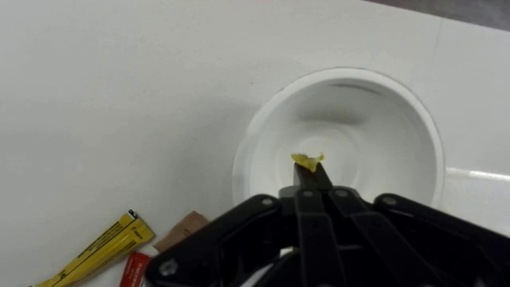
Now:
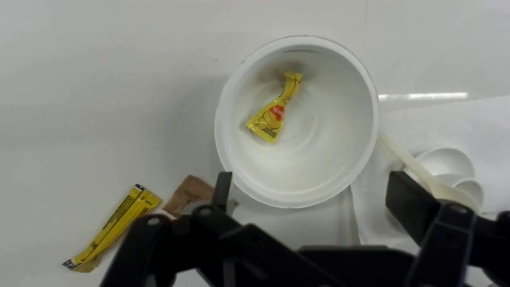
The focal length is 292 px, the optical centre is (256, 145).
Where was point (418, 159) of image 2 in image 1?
hidden
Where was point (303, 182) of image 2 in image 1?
hidden
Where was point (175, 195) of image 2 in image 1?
[172, 231]
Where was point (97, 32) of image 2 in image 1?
[127, 32]
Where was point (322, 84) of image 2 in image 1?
[371, 133]
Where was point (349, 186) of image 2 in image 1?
hidden
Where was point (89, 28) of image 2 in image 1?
[120, 26]
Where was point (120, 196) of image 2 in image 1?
[108, 222]
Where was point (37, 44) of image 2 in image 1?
[60, 34]
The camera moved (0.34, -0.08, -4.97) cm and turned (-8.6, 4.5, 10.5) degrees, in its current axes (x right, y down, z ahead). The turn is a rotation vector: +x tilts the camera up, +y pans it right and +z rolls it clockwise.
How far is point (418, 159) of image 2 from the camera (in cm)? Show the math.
Match in image 1: hidden, so can't triangulate
Depth ≈ 34.8 cm
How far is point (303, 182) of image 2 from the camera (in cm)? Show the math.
Match in image 1: hidden, so can't triangulate
Depth ≈ 29.8 cm
